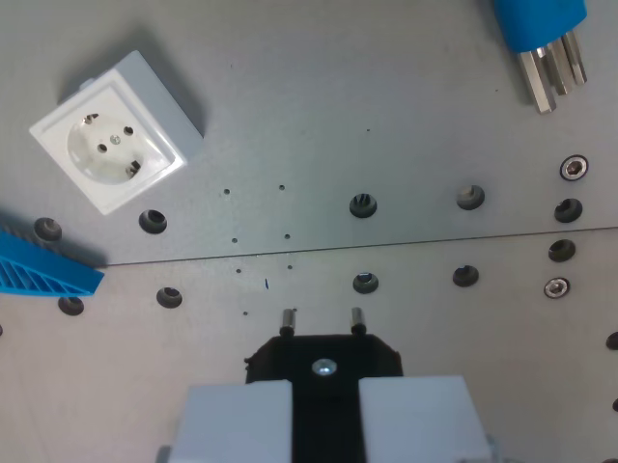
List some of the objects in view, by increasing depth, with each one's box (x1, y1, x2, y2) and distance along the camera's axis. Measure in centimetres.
- blue plug: [494, 0, 587, 114], 32.0 cm
- white power socket: [30, 51, 203, 214], 33.1 cm
- blue plastic part: [0, 232, 103, 297], 37.0 cm
- metal screw: [560, 155, 589, 181], 38.0 cm
- metal screw: [544, 278, 570, 299], 42.1 cm

